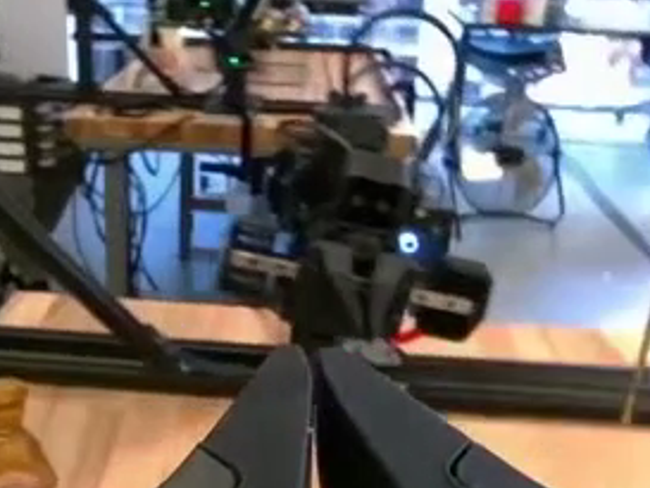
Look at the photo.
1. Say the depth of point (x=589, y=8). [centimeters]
441.4 centimeters, roughly.
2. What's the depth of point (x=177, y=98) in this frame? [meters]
Around 1.808 meters.
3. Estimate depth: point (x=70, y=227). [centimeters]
Its depth is about 188.5 centimeters.
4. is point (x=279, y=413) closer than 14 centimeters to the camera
Yes.
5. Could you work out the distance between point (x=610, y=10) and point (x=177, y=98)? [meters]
roughly 3.377 meters
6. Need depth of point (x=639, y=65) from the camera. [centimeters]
Approximately 441.7 centimeters.
